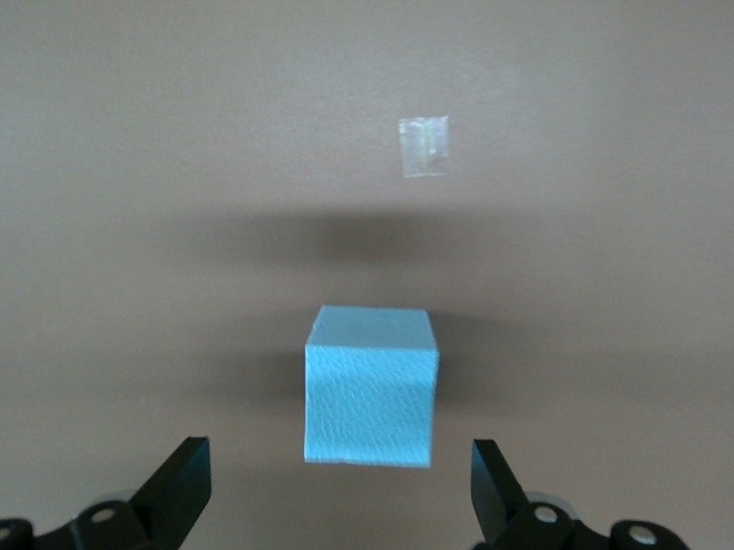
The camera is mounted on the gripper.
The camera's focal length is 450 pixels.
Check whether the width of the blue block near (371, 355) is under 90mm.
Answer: Yes.
